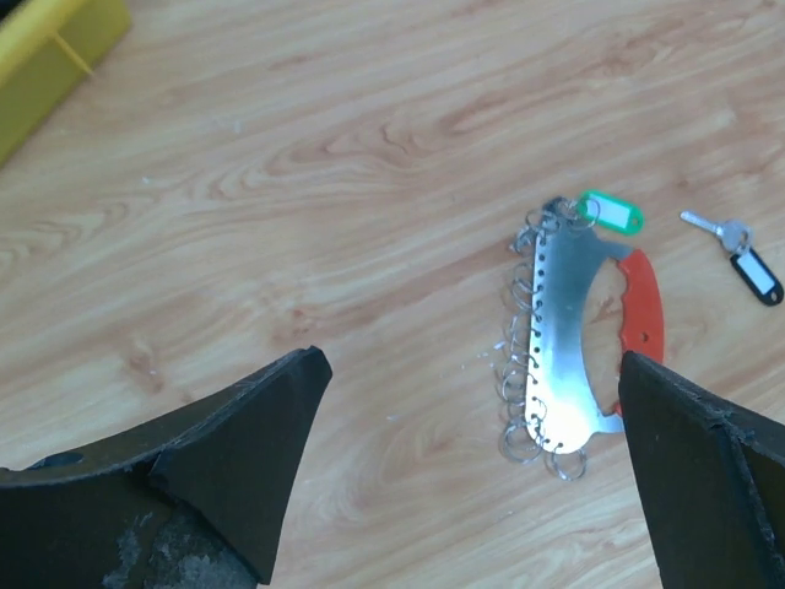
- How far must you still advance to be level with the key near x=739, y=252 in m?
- 0.174 meters
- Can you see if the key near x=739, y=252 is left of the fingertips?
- No
